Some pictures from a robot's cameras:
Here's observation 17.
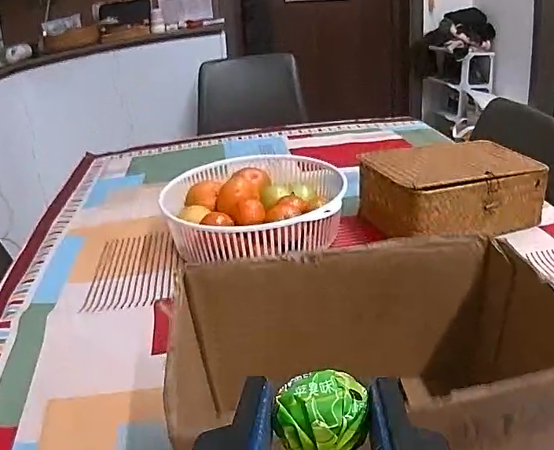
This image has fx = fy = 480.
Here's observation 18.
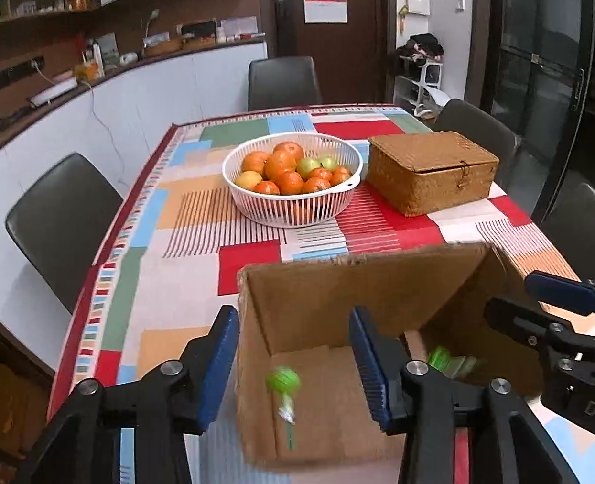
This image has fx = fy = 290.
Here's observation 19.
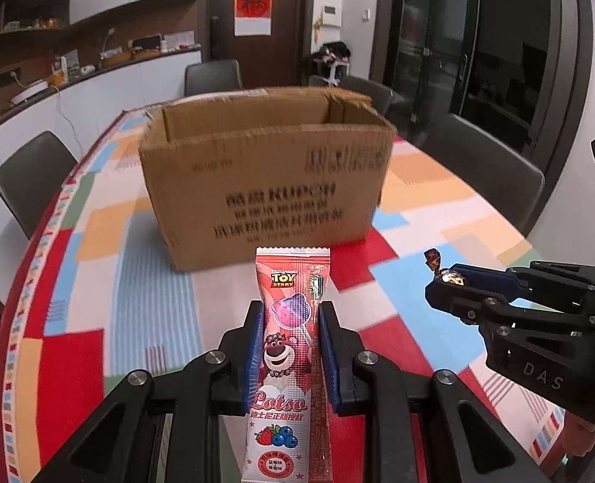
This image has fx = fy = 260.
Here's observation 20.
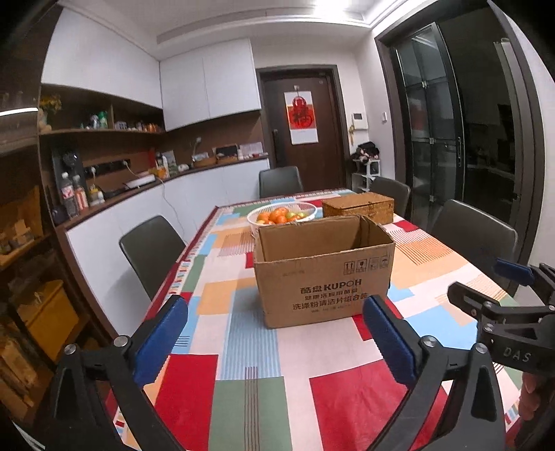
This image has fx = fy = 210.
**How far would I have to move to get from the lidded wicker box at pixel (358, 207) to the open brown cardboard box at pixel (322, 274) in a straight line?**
about 17.4 inches

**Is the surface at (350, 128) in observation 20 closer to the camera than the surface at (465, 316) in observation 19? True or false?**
false

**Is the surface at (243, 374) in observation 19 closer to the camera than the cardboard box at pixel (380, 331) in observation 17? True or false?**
true

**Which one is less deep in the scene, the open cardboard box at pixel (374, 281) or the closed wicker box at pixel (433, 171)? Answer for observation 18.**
the open cardboard box

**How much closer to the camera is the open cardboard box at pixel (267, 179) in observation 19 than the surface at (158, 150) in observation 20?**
75.3 inches

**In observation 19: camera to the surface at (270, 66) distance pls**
about 81.7 inches

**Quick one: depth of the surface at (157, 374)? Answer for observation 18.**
about 3.0 inches

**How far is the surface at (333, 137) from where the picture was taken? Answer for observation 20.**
about 95.1 inches

